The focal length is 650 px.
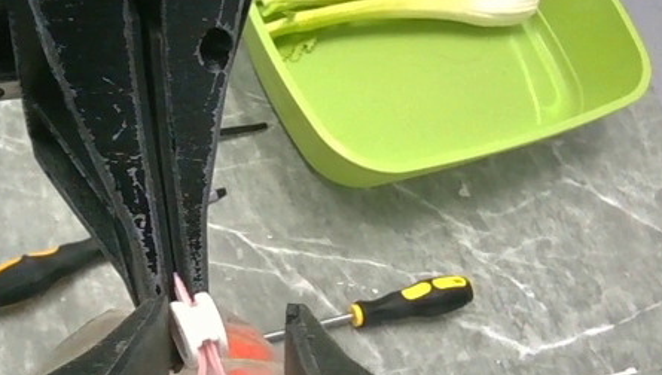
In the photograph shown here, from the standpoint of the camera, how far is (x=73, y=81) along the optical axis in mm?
128

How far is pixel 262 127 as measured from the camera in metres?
0.555

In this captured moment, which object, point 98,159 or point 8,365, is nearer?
point 98,159

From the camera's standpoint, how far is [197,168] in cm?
14.6

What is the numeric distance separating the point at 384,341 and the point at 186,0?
16.30 inches

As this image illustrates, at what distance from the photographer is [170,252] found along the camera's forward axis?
0.486 feet

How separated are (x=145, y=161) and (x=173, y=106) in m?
0.014

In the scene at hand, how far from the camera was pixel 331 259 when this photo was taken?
523 millimetres

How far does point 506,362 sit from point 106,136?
0.469 m

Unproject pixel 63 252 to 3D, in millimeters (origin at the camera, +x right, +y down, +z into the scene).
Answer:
(-187, 45, 430)

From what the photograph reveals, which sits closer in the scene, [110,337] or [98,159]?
[110,337]

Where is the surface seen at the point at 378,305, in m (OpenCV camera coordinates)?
(0.035, 0.092, 0.501)

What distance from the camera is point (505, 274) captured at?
1.879ft

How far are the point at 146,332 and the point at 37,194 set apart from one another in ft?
1.298

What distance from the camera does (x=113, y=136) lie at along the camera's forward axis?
0.135 m

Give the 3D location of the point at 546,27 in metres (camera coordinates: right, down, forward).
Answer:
(0.216, -0.161, 0.702)

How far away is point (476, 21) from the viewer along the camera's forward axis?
66.7 centimetres

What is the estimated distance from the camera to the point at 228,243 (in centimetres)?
49.9

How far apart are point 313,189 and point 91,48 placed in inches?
16.63

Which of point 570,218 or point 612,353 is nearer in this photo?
point 612,353

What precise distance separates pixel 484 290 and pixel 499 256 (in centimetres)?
3.8

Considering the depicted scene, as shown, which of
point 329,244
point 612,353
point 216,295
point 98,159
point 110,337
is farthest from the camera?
point 612,353

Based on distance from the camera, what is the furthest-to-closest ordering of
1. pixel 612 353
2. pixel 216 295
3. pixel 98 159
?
pixel 612 353
pixel 216 295
pixel 98 159
